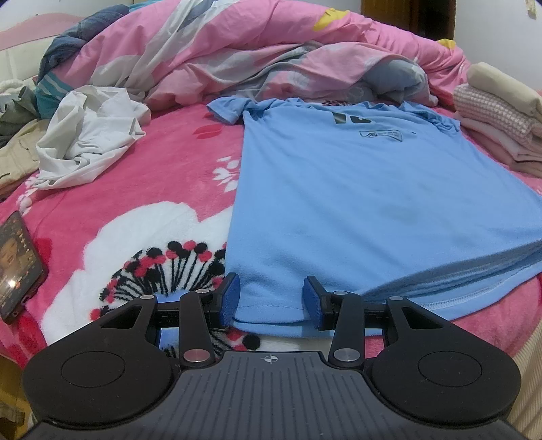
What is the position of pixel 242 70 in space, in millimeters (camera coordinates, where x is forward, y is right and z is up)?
(491, -65, 341)

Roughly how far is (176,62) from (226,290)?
518 mm

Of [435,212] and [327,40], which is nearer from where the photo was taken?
[435,212]

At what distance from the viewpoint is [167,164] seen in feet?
0.96

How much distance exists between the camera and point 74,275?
0.16 meters

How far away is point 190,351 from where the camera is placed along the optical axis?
0.06 metres

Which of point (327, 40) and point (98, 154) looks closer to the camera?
point (98, 154)

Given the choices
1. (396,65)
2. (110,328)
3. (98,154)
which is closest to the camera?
(110,328)

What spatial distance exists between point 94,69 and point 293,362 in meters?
0.61

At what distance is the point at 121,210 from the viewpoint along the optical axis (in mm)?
219

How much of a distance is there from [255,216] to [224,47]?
1.536 ft

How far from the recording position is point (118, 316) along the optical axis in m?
0.07

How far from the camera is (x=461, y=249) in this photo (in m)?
0.18

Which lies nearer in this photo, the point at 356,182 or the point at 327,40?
the point at 356,182

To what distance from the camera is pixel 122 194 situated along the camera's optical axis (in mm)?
242

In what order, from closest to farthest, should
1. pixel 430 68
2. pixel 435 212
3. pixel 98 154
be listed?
pixel 435 212
pixel 98 154
pixel 430 68

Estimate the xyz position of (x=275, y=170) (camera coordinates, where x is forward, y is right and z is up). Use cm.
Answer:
(27.2, 0.4, 5.8)

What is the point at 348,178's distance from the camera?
0.26 metres

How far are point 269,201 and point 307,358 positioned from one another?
171 mm

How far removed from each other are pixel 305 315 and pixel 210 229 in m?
0.10

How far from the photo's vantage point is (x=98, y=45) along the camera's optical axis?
34.1 cm

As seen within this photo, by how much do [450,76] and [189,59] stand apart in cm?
82.5

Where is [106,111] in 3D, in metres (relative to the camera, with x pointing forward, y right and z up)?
(0.345, -0.291, 0.197)
